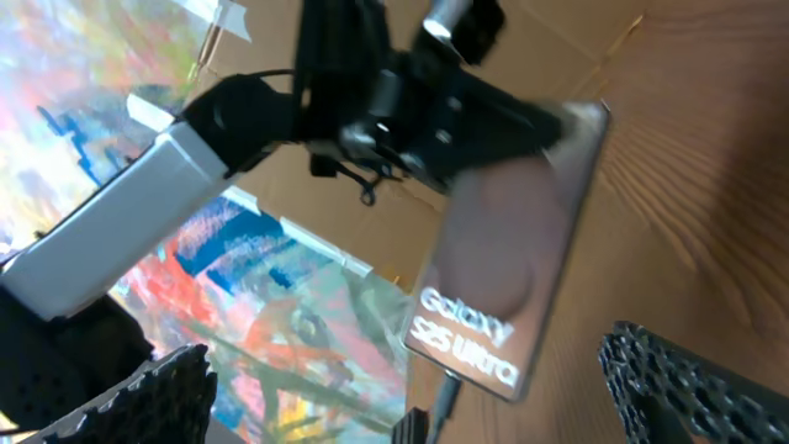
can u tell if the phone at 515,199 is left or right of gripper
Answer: Right.
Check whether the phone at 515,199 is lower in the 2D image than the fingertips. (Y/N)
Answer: N.
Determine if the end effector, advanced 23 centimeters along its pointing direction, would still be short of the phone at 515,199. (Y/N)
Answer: N.
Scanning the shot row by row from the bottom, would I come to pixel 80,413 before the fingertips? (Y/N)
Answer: Y.
